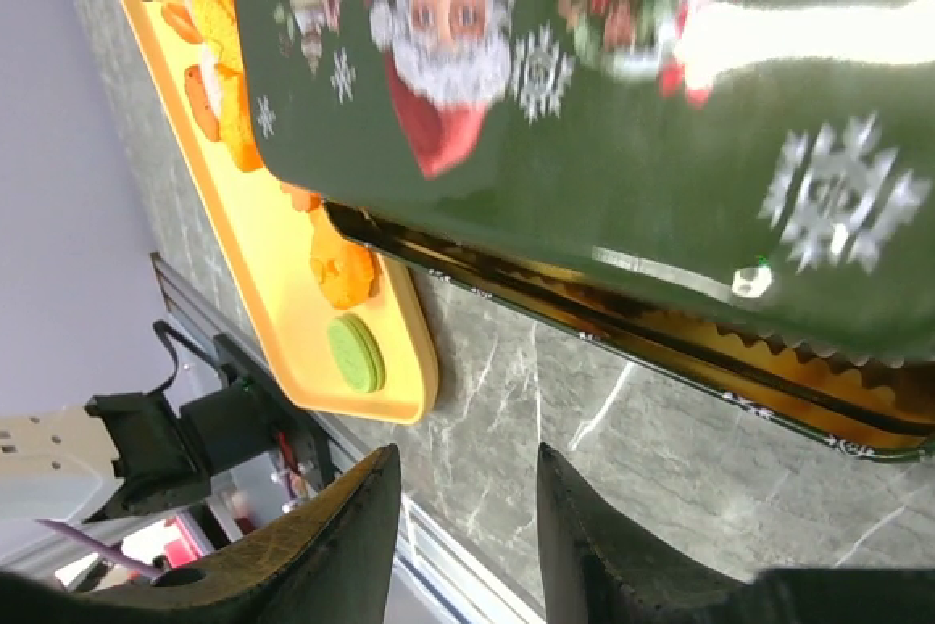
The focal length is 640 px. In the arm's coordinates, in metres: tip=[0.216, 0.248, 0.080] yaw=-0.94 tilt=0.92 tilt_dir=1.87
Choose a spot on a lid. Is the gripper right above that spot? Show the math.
Lid: pixel (771, 165)
Spot straight below the gripper: (656, 362)
Gap right in the picture ≈ 0.053 m
Gap up in the picture ≈ 0.079 m
Picture right, in the arm's axes = (cos(yaw), sin(yaw)) = (cos(-0.94), sin(-0.94)) = (0.590, -0.808)
Picture up, in the arm's axes = (-sin(yaw), cos(yaw)) = (0.808, 0.590)
Move = gap right · picture right + gap up · picture up = 0.053 · (0.590, -0.808) + 0.079 · (0.808, 0.590) = (0.095, 0.004) m
Target = tip + move = (0.216, 0.248) + (0.095, 0.004) = (0.311, 0.252) m
Length of the move = √(0.095² + 0.004²) = 0.095 m
Lined up (within 0.02 m)? 0.095 ≥ 0.02, so no
